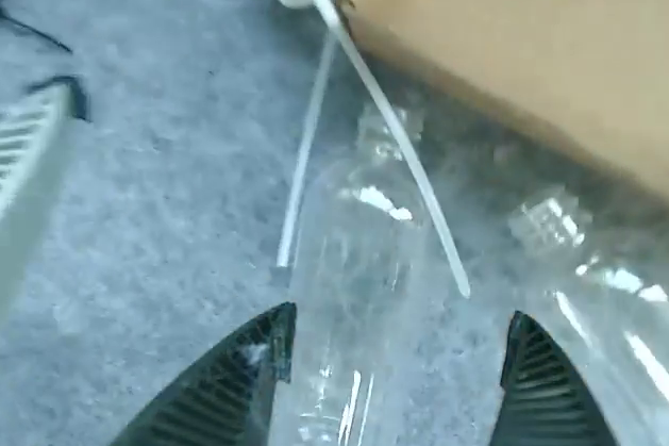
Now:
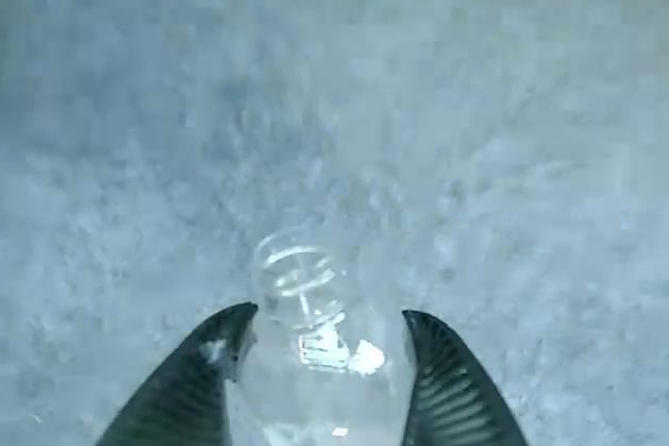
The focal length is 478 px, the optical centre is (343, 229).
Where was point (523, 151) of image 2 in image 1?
out of view
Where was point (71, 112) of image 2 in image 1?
out of view
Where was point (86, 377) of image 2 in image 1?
out of view
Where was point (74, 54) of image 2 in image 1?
out of view
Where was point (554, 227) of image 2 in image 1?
out of view
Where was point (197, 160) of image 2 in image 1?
out of view
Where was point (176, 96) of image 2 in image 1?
out of view
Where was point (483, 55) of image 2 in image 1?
out of view
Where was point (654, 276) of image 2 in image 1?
out of view
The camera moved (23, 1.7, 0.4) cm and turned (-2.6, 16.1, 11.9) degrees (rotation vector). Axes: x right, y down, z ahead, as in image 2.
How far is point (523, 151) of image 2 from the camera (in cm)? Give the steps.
In image 1: out of view, so can't triangulate
Depth by eye ≈ 19.9 cm
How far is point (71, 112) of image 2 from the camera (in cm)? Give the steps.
In image 1: out of view, so can't triangulate
Depth by eye ≈ 17.3 cm
